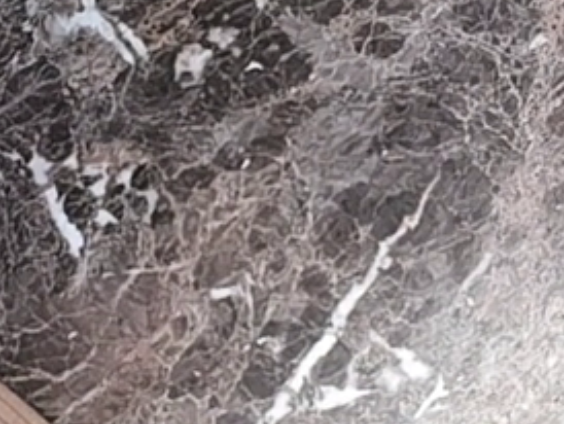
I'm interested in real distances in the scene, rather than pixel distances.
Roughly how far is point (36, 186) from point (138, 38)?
0.216ft

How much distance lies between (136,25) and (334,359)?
0.14 m

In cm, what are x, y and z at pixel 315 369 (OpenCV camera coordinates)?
(1.3, 5.6, 24.9)

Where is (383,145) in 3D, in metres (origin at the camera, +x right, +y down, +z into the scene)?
(0.037, -0.024, 0.256)

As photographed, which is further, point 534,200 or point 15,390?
point 534,200

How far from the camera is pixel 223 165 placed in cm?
24.9

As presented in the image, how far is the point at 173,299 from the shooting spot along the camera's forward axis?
0.24 meters

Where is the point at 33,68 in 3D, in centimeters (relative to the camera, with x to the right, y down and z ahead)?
(-9.1, -5.1, 24.3)

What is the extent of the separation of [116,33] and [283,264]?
0.338 ft

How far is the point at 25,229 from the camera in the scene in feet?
0.79

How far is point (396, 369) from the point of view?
0.25 m

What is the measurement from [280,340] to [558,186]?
0.399ft

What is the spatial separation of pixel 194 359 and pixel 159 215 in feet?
0.17

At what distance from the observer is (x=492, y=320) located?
25.7cm

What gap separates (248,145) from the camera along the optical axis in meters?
0.25

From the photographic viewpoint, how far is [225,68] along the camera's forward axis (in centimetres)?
25.1

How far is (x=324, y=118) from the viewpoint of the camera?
0.25m

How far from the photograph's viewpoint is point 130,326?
24.3 cm

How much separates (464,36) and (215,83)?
9.8cm
